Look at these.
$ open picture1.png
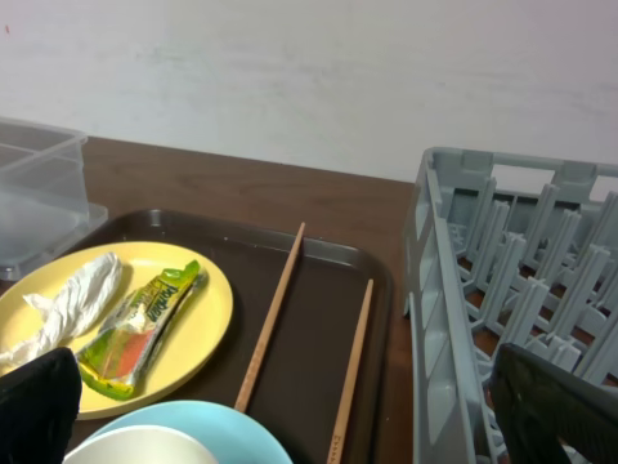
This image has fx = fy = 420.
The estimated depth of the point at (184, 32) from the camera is 58 cm.
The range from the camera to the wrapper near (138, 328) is 31 cm.
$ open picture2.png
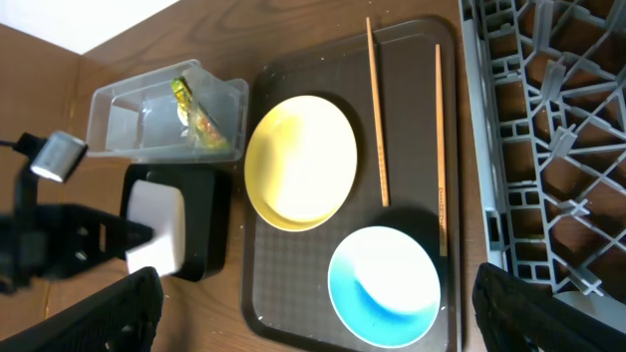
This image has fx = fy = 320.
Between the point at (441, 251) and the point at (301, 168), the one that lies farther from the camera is the point at (301, 168).
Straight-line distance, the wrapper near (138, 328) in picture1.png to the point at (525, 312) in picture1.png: 27 cm.
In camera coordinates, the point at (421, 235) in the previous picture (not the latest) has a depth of 35 cm.
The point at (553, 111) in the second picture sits 30 cm from the camera.
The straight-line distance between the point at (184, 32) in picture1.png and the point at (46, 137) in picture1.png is 26 cm.
